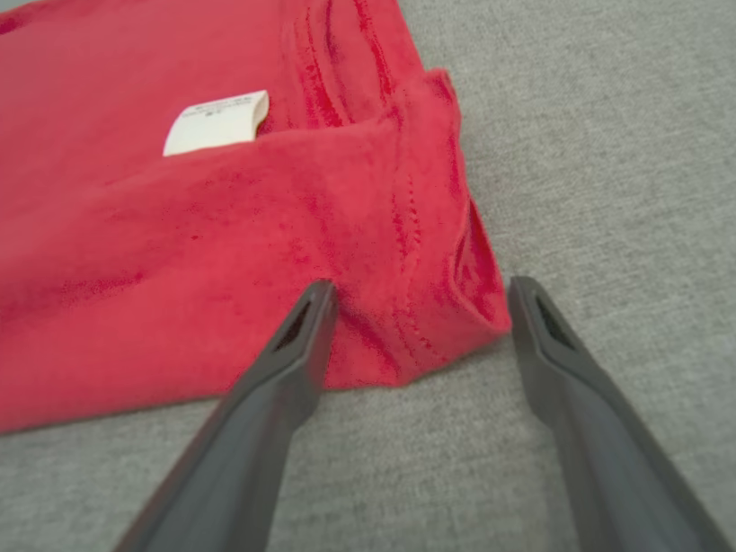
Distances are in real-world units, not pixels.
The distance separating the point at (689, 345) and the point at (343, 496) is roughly 7.4 centimetres.
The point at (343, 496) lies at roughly 8.6 centimetres from the camera.
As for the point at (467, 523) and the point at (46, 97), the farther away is the point at (46, 97).
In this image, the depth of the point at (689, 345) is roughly 8.4 centimetres.
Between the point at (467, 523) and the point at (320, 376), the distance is 3.8 centimetres.
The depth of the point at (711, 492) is 7.2 centimetres.
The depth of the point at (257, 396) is 7.6 centimetres.
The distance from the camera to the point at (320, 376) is 9.0 centimetres.
